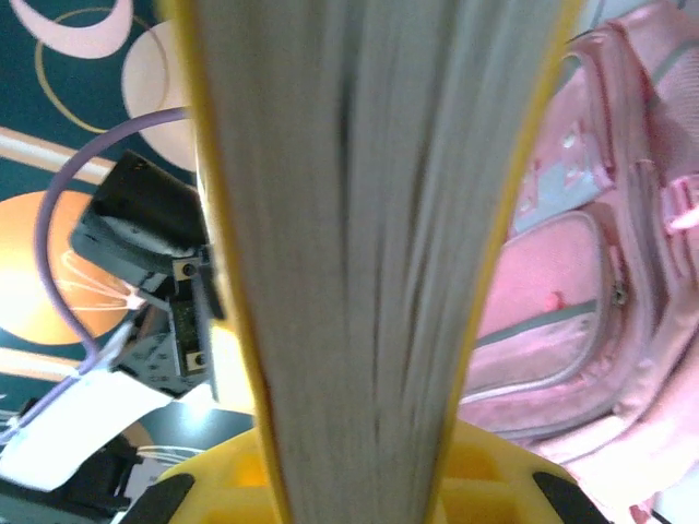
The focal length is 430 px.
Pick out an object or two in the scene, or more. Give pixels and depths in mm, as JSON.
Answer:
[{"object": "pages", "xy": [365, 219], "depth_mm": 58}]

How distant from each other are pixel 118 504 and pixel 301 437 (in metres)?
0.476

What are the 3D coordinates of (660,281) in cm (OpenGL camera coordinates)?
(20.0, -0.9, -27.5)

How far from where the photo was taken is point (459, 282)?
2.46 inches

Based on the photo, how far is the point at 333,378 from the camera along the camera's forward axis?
0.206 feet

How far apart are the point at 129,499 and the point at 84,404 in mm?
171

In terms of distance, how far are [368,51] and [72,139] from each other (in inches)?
28.26

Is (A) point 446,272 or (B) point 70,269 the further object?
(B) point 70,269

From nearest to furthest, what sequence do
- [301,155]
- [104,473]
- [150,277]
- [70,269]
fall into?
1. [301,155]
2. [150,277]
3. [104,473]
4. [70,269]

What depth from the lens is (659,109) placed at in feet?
1.023

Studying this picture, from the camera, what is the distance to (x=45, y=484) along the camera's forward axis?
371 millimetres

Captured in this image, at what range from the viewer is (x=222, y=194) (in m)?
0.055

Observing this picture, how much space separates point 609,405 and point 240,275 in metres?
0.296

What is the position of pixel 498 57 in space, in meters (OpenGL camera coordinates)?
(0.019, 0.026, -0.054)

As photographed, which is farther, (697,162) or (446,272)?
(697,162)

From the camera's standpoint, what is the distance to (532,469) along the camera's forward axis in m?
0.062

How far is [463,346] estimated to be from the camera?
0.066 metres

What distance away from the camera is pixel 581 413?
0.954ft
